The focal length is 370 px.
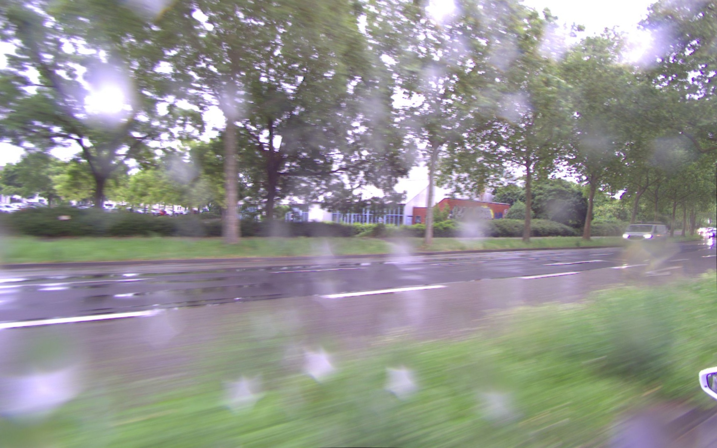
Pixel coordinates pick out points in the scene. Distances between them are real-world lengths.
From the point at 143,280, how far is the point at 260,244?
8223 millimetres

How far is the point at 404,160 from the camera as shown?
2945 centimetres

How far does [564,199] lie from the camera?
47903mm

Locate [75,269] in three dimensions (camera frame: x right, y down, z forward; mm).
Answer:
(-8710, 1248, 11221)

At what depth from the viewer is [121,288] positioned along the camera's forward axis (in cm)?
724

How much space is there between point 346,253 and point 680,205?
70916 mm

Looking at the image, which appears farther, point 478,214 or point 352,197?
point 478,214

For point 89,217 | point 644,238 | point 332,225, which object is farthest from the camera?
point 644,238

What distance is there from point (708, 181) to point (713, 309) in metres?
57.6

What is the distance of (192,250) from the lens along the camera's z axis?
529 inches

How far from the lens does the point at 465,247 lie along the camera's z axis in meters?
20.4

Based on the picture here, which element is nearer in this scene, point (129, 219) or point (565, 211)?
point (129, 219)

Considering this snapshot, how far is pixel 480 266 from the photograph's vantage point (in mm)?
11918

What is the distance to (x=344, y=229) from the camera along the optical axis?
88.6 ft

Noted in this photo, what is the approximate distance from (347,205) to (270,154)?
927 cm

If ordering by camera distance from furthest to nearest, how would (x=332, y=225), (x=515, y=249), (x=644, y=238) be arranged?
(x=644, y=238), (x=332, y=225), (x=515, y=249)

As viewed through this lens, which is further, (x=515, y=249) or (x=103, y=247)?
(x=515, y=249)

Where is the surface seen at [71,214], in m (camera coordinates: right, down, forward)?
(-15.19, -0.59, 19.30)

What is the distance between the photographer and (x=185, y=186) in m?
30.1

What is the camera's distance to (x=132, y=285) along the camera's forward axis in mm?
7513

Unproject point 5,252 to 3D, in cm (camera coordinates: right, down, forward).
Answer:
(-1050, 75, 1085)

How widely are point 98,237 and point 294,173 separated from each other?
14182 mm

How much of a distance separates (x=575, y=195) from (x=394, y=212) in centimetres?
2451
